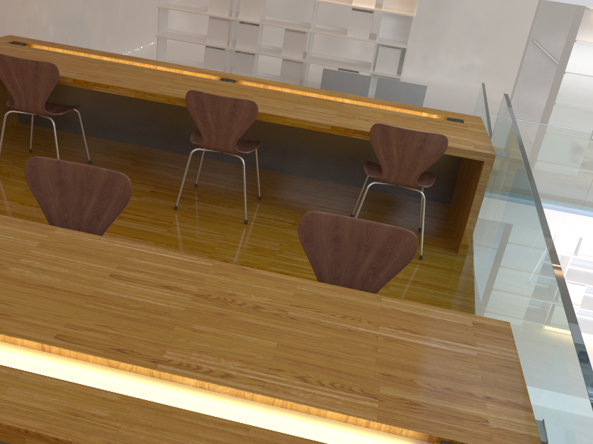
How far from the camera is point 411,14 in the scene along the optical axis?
653 cm

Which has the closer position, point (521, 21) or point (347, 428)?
point (347, 428)

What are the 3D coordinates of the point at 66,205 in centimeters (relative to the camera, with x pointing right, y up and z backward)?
(-81, 6, -215)

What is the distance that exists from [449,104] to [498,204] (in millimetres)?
6730

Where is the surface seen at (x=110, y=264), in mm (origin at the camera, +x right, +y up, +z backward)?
(-521, -119, -1721)

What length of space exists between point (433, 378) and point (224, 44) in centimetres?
619

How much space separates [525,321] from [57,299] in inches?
52.7

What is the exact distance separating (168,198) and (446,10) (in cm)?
824

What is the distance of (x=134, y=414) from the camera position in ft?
4.04

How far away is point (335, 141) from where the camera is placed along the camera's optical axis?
4062 mm

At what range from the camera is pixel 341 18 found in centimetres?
1067

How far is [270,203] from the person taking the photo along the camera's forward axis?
3.73 metres

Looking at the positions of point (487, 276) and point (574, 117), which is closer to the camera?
point (487, 276)

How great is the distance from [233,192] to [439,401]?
8.42 feet

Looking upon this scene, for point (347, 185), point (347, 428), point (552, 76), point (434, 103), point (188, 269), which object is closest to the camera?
point (347, 428)

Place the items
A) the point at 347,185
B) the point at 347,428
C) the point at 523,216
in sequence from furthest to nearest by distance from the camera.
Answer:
the point at 347,185
the point at 523,216
the point at 347,428

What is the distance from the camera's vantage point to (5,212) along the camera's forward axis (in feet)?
10.4

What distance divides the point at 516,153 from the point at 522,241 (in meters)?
0.72

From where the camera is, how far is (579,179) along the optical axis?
5.93 metres

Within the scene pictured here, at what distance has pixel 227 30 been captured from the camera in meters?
7.03

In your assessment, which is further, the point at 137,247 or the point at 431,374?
the point at 137,247

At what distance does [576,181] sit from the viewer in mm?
5947

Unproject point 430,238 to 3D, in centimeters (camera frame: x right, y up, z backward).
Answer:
(77, -10, -360)
